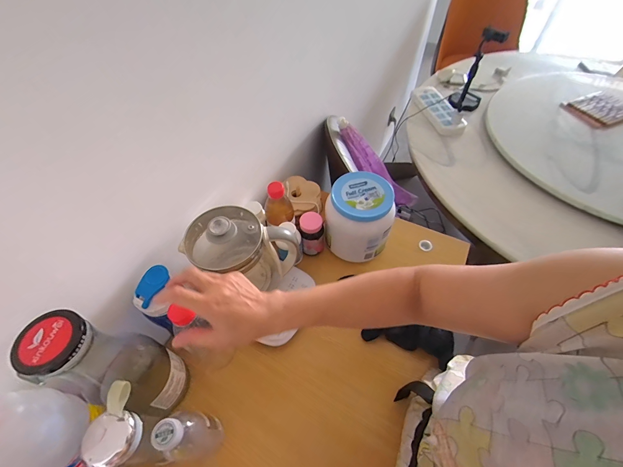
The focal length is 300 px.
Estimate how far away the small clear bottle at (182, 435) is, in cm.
42.0
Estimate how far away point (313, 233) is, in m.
0.63
